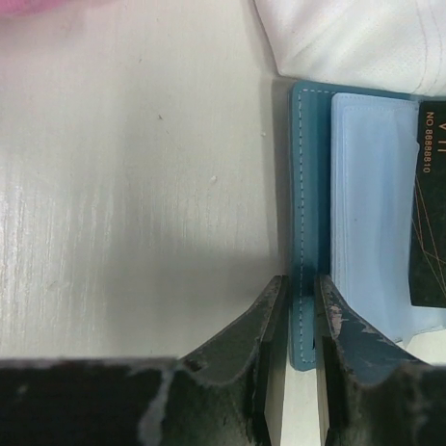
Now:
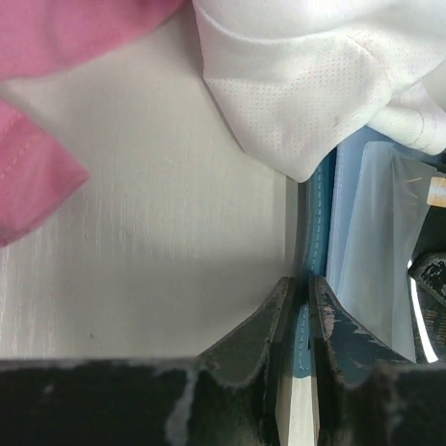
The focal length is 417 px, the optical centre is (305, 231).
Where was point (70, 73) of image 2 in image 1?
out of view
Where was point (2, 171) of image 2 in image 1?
out of view
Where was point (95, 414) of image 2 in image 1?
on the gripper
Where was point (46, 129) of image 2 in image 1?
out of view
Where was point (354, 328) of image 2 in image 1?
on the gripper
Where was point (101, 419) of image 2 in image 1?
on the gripper
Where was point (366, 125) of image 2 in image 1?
out of view
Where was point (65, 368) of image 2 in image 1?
on the gripper
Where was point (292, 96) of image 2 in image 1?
out of view
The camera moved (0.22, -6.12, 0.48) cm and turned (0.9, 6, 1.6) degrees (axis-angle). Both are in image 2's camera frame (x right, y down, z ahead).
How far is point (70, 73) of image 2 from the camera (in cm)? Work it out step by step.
Same point in image 1: out of view, so can't triangulate
Depth ~ 10.8 cm
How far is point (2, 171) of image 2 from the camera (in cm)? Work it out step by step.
Same point in image 1: out of view, so can't triangulate
Depth ~ 9.5 cm
